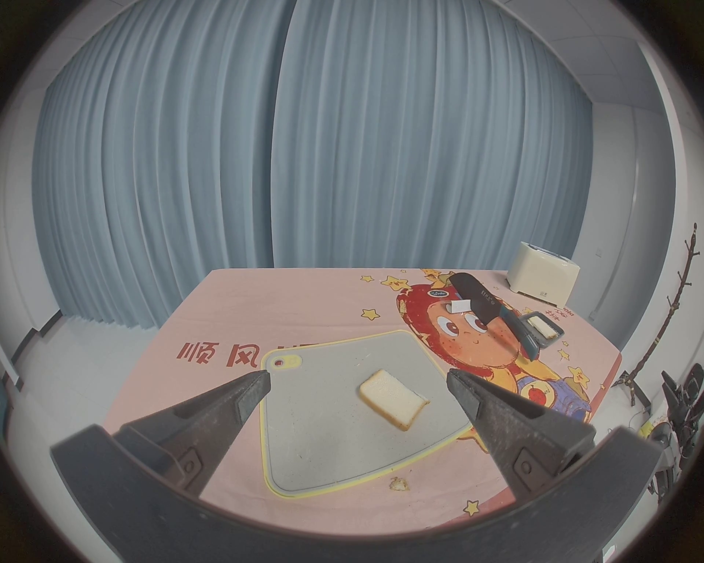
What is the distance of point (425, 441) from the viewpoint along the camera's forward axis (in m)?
0.168

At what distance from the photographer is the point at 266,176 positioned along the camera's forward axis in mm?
814

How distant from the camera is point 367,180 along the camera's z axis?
908 millimetres

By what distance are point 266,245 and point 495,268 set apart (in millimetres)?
1703

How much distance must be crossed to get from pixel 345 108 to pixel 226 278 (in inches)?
36.80

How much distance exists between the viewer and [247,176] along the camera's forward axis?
0.776 metres

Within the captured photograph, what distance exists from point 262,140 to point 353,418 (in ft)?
3.502

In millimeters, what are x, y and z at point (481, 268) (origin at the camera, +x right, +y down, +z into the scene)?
(1018, -103, 1333)

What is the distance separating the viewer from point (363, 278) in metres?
0.536

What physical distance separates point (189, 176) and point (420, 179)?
1.242m

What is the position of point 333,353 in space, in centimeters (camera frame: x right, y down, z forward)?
(-2.8, 11.1, 28.3)

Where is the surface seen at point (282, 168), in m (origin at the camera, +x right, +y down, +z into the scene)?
(-0.330, -0.538, 0.796)

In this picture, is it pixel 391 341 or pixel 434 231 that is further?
pixel 434 231

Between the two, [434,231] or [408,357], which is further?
[434,231]

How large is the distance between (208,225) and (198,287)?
686 mm

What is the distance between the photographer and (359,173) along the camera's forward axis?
88.8 centimetres

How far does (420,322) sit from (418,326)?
14mm

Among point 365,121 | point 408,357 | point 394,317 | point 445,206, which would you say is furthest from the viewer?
point 445,206

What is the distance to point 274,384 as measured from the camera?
0.735 ft

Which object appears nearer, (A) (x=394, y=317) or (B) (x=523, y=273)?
(A) (x=394, y=317)

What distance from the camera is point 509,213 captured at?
3.739ft

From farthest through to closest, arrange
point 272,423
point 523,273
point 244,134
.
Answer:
point 244,134 > point 523,273 > point 272,423

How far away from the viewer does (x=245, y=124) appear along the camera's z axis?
66.2 centimetres
